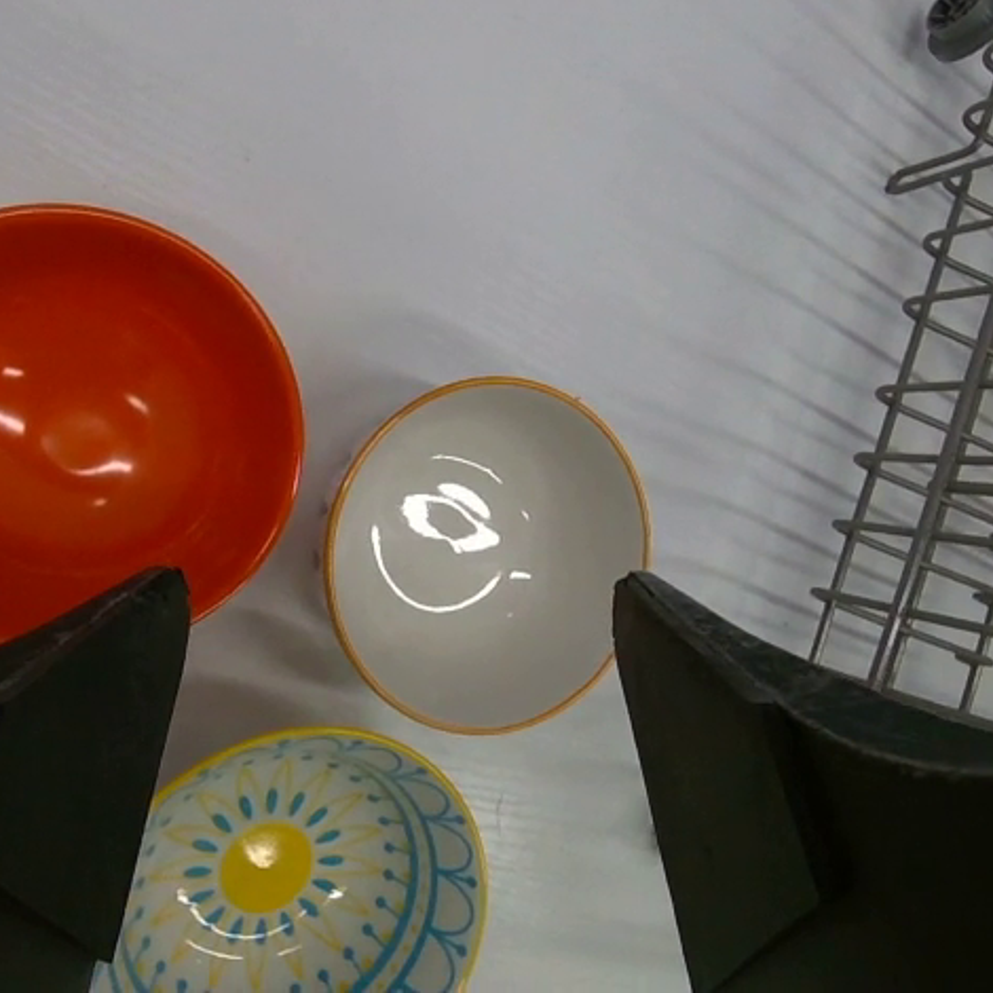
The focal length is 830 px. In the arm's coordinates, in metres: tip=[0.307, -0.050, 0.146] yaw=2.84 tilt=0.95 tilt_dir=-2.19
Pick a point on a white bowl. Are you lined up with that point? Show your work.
White bowl: pixel (486, 522)
Spot straight below the gripper: (252, 544)
Offset right in the picture: about 0.086 m
Offset up in the picture: about 0.006 m
Picture right, in the arm's axes = (cos(yaw), sin(yaw)) = (cos(2.84), sin(2.84)) = (-0.955, 0.297)
Picture up, in the arm's axes = (-sin(yaw), cos(yaw)) = (-0.297, -0.955)
Move = offset right * picture right + offset up * picture up = 0.086 * (-0.955, 0.297) + 0.006 * (-0.297, -0.955) = (-0.084, 0.020) m
Target = tip + move = (0.307, -0.050) + (-0.084, 0.020) = (0.223, -0.030) m
Length of the move = sqrt((-0.084)^2 + 0.020^2) = 0.086 m
Lined up (within 0.02 m)? 0.086 >= 0.02, so no
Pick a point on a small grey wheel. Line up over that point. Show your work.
Small grey wheel: pixel (966, 32)
Spot straight below the gripper: (252, 544)
Offset right in the picture: about 0.301 m
Offset up in the picture: about 0.216 m
Picture right, in the arm's axes = (cos(yaw), sin(yaw)) = (cos(2.84), sin(2.84)) = (-0.955, 0.297)
Picture up, in the arm's axes = (-sin(yaw), cos(yaw)) = (-0.297, -0.955)
Move = offset right * picture right + offset up * picture up = 0.301 * (-0.955, 0.297) + 0.216 * (-0.297, -0.955) = (-0.352, -0.117) m
Target = tip + move = (0.307, -0.050) + (-0.352, -0.117) = (-0.045, -0.167) m
Length of the move = sqrt((-0.352)^2 + (-0.117)^2) = 0.371 m
Lined up already (within 0.02 m)? 0.371 >= 0.02, so no
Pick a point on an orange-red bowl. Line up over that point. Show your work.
Orange-red bowl: pixel (60, 406)
Spot straight below the gripper: (252, 544)
Offset right in the picture: about -0.059 m
Offset up in the picture: about 0.041 m
Picture right, in the arm's axes = (cos(yaw), sin(yaw)) = (cos(2.84), sin(2.84)) = (-0.955, 0.297)
Picture up, in the arm's axes = (-sin(yaw), cos(yaw)) = (-0.297, -0.955)
Move = offset right * picture right + offset up * picture up = -0.059 * (-0.955, 0.297) + 0.041 * (-0.297, -0.955) = (0.044, -0.057) m
Target = tip + move = (0.307, -0.050) + (0.044, -0.057) = (0.351, -0.107) m
Length of the move = sqrt(0.044^2 + (-0.057)^2) = 0.072 m
Lined up already (within 0.02 m)? 0.072 >= 0.02, so no
